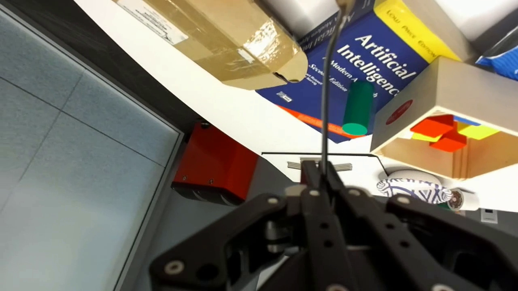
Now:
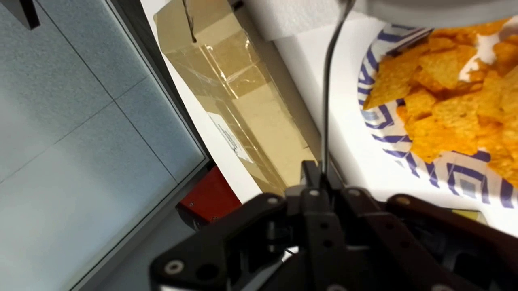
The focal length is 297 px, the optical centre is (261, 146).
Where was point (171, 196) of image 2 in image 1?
[163, 180]
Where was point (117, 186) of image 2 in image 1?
[107, 191]
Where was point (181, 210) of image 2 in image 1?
[177, 188]
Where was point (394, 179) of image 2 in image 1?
out of view
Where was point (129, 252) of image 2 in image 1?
[148, 246]
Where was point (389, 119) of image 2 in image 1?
out of view
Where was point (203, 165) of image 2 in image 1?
[180, 140]
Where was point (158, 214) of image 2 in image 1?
[159, 201]
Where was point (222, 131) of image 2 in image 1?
[145, 18]
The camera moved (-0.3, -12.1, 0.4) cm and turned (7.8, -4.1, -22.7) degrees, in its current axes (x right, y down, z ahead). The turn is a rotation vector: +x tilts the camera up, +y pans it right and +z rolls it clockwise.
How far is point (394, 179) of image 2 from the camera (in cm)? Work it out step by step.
Same point in image 1: out of view, so can't triangulate
Estimated depth ≈ 31.5 cm
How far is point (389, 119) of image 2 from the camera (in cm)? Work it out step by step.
Same point in image 1: out of view, so can't triangulate
Estimated depth ≈ 23.7 cm
